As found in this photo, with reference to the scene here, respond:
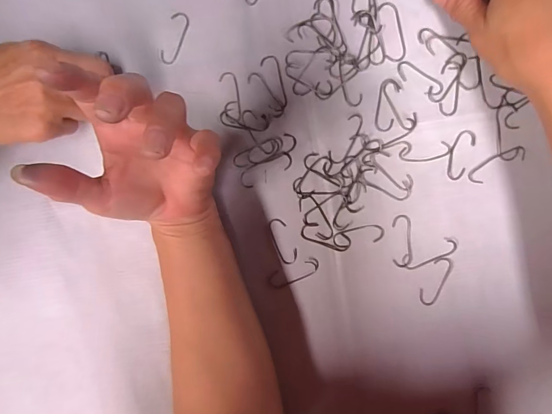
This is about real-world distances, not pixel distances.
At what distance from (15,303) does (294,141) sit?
0.982ft

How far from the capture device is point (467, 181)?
0.31 meters

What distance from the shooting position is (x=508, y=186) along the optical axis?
1.003 feet

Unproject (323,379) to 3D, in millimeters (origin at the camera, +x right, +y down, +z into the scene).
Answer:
(42, 151, 335)

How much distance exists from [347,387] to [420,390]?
0.06m

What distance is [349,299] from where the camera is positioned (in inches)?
12.85

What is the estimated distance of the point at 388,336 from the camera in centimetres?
32.7

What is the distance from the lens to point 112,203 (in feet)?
0.78

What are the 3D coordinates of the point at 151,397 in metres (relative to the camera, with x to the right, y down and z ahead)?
(-0.115, 0.177, 0.354)

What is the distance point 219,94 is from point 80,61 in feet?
0.34

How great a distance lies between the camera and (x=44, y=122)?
27.0cm

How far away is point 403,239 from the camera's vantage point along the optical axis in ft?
1.04

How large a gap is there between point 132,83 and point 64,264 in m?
0.24

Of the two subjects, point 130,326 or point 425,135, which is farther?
point 130,326

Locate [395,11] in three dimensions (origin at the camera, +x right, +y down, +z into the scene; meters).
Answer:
(0.096, -0.158, 0.301)

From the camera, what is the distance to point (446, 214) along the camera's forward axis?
313 millimetres

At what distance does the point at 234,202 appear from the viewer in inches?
12.81

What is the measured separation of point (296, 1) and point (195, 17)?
0.09 m

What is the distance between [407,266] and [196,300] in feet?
0.58

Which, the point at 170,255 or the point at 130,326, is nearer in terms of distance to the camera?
the point at 170,255
